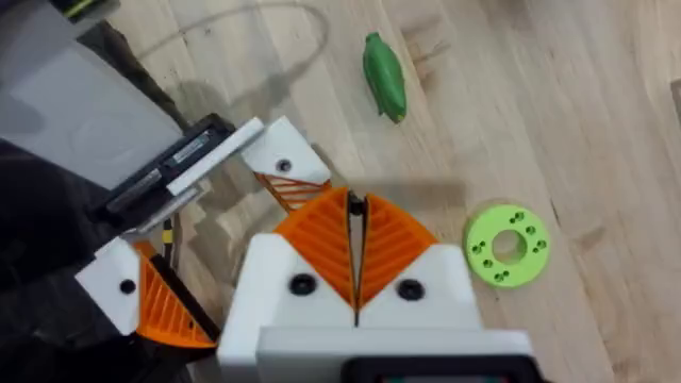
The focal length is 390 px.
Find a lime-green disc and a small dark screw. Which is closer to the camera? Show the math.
Lime-green disc: at (507, 275), depth ≈ 41.5 cm
Small dark screw: at (410, 287), depth ≈ 14.3 cm
Comparison: 14.3 < 41.5
Closer to the camera: small dark screw
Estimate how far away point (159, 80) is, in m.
0.432
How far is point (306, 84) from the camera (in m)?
0.429
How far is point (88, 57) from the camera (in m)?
0.179
